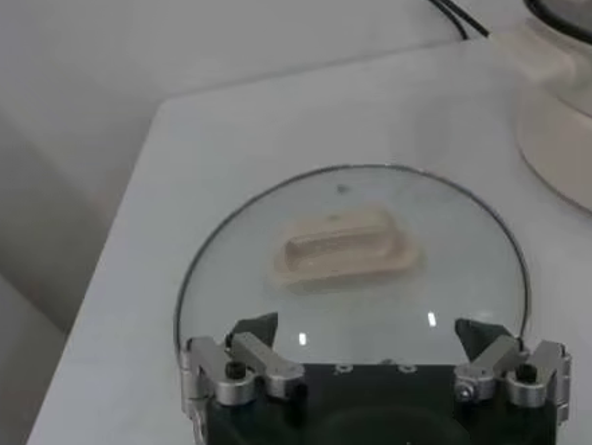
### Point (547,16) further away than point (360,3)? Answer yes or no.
No

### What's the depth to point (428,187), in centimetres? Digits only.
41.2

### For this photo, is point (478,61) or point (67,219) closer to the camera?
point (478,61)

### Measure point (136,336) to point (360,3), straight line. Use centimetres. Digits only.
48.6

